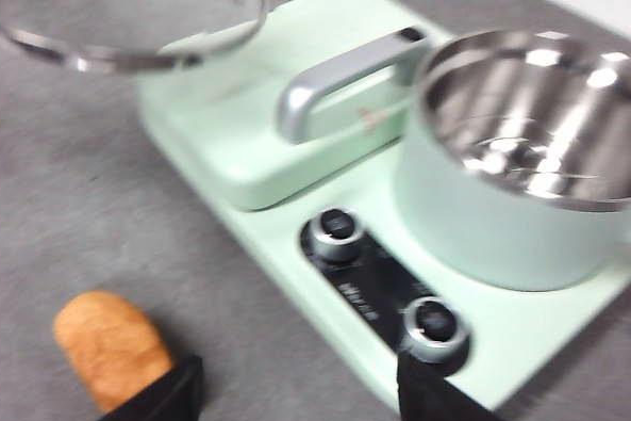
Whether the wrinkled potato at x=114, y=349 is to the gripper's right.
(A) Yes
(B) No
(B) No
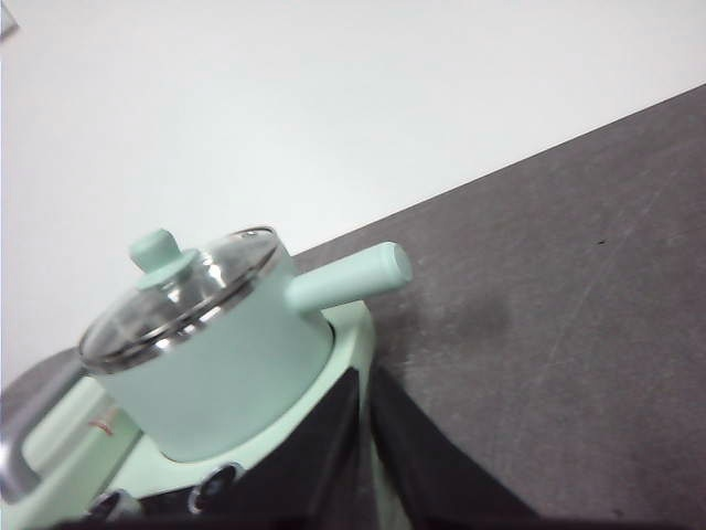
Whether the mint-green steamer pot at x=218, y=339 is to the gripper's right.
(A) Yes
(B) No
(B) No
